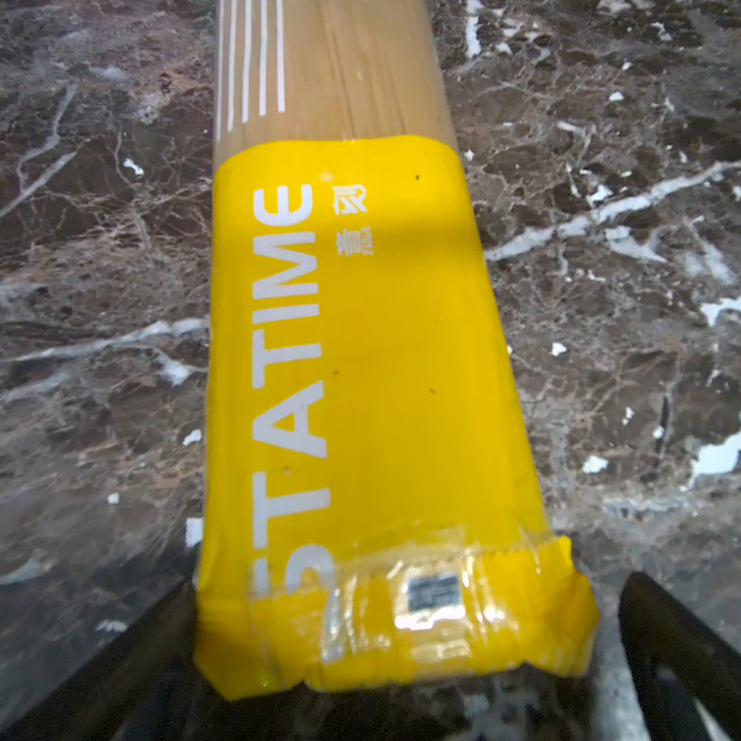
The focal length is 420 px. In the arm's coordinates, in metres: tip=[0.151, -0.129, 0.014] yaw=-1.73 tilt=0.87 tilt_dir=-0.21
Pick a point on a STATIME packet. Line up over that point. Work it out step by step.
STATIME packet: pixel (388, 567)
Spot straight below the gripper: (408, 598)
Offset right in the picture ≈ -0.005 m
Offset up in the picture ≈ 0.007 m
Picture right, in the arm's axes = (cos(yaw), sin(yaw)) = (cos(-1.73), sin(-1.73)) = (-0.159, -0.987)
Picture up, in the arm's axes = (-sin(yaw), cos(yaw)) = (0.987, -0.159)
Move = offset right × picture right + offset up × picture up = -0.005 × (-0.159, -0.987) + 0.007 × (0.987, -0.159) = (0.008, 0.004) m
Target = tip + move = (0.151, -0.129) + (0.008, 0.004) = (0.159, -0.125) m
Length of the move = √(0.008² + 0.004²) = 0.009 m
Lined up to begin with (within 0.02 m)? 0.009 < 0.02, so yes
